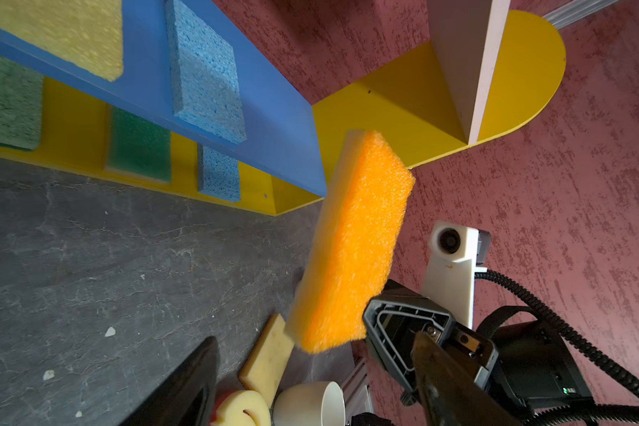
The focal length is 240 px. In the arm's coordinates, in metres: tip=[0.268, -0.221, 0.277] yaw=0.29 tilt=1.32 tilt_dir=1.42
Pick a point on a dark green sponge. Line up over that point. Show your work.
Dark green sponge: at (139, 145)
Going straight down, the gripper lands at: (43, 373)
Offset right in the image ~ -0.026 m, ignoring height (the point only appears right of the landing spot because of the viewpoint)
Offset up in the image ~ 0.220 m
Image right, in the arm's axes = (cos(yaw), sin(yaw)) = (cos(0.29), sin(0.29)) = (0.958, 0.286)
Image up, in the arm's axes = (-sin(yaw), cos(yaw)) = (-0.286, 0.958)
Move = offset right * image right + offset up * image up = -0.026 * (0.958, 0.286) + 0.220 * (-0.286, 0.958) = (-0.088, 0.203) m
New position = tip + move = (0.268, -0.221) + (-0.088, 0.203) = (0.180, -0.018) m
Distance to move = sqrt((-0.088)**2 + 0.203**2) = 0.221 m
Lined up before the move (within 0.02 m)? 0.221 >= 0.02, so no
